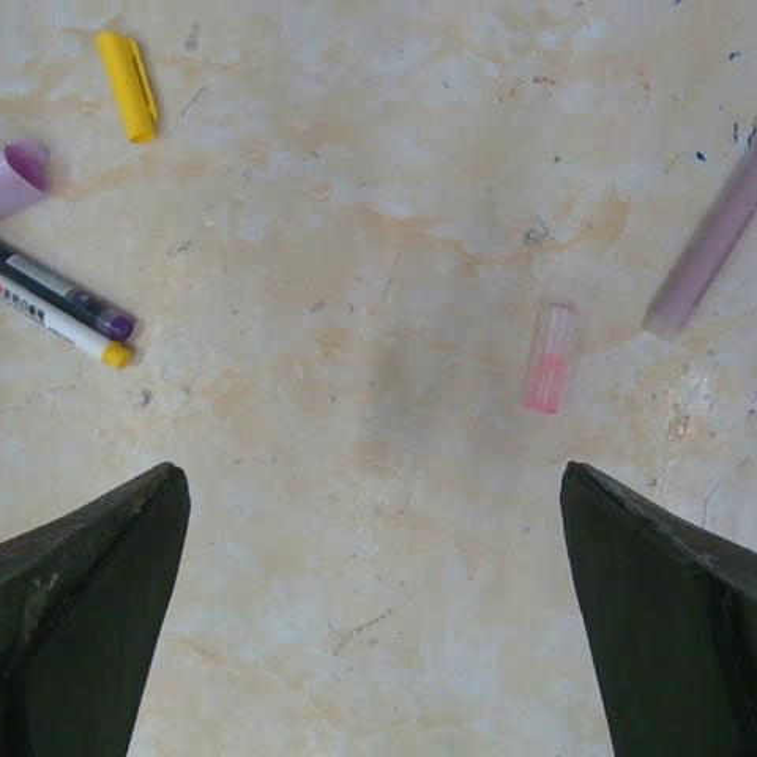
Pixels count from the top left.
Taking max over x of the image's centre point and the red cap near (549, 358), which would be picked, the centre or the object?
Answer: the object
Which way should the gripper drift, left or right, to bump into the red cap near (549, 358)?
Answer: right
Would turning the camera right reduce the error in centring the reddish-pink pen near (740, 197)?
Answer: yes
